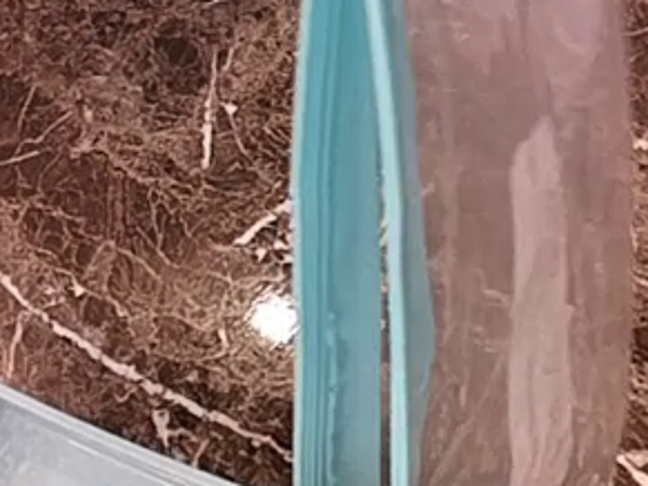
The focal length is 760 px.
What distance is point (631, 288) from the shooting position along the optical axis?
1.156 ft

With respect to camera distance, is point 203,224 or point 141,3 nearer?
point 203,224

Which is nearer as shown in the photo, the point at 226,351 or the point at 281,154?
the point at 226,351

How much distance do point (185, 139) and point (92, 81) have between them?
93 mm

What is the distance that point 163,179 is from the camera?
440 millimetres

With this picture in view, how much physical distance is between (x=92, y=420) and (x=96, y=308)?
0.063 meters

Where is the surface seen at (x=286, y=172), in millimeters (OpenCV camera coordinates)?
(-21, -39, 424)

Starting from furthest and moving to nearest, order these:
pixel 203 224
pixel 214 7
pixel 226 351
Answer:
1. pixel 214 7
2. pixel 203 224
3. pixel 226 351

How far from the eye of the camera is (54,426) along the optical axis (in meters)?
0.301

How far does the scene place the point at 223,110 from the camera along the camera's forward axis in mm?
453

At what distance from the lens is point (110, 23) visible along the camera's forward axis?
0.507m

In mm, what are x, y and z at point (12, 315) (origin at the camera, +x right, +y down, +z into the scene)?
(-182, 45, 422)

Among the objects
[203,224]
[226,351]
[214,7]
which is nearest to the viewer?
[226,351]

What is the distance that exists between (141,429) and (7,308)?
0.117m

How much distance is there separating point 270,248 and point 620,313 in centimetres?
18.2

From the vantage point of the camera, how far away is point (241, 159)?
43.4 cm

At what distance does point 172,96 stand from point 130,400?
19.0cm

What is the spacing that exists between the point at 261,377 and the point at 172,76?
20.7 cm

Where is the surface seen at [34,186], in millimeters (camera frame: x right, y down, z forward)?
(-183, -32, 458)

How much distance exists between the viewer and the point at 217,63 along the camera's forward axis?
0.469 metres

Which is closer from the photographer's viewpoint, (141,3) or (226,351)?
(226,351)

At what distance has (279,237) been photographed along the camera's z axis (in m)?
0.407

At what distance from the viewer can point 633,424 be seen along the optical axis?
327mm
